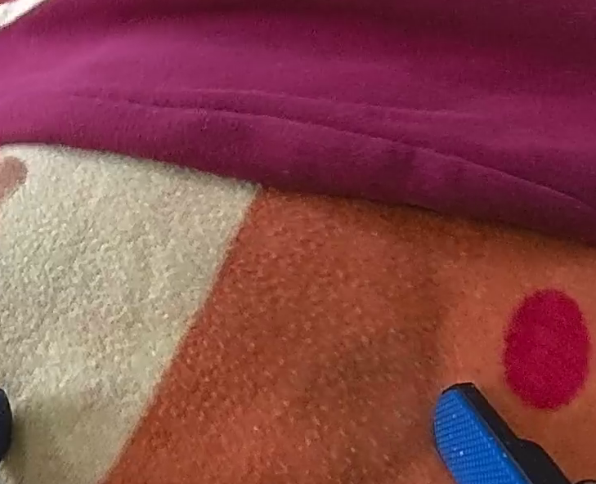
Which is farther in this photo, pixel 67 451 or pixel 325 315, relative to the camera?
pixel 325 315

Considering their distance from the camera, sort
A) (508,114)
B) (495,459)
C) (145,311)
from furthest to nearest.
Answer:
(508,114)
(145,311)
(495,459)

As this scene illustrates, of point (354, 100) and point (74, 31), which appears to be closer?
point (354, 100)

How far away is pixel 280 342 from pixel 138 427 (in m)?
0.038

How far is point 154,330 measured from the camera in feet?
0.372

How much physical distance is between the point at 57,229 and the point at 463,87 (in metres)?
0.126

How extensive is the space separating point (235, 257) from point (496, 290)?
70 mm

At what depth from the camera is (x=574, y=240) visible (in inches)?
5.37

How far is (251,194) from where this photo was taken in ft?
0.446

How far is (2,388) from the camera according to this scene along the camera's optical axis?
0.332ft

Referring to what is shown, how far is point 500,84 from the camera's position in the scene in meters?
0.143

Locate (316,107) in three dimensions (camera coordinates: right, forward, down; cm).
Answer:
(0.6, 13.9, -3.8)

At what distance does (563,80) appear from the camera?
13.9cm

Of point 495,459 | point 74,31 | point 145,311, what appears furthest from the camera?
point 74,31

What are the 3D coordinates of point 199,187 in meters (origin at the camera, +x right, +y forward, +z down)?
(-0.027, 0.135, -0.015)

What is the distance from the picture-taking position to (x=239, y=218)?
0.131m

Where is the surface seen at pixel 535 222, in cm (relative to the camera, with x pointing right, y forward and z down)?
(6.9, 13.3, -0.5)

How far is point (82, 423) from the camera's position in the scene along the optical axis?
3.93 inches

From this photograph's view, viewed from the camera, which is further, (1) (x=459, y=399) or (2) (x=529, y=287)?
(2) (x=529, y=287)

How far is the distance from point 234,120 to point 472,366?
9.0 centimetres

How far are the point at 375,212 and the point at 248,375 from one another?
56 millimetres

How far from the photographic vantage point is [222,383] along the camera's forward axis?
109mm

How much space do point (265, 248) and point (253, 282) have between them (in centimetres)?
1.0
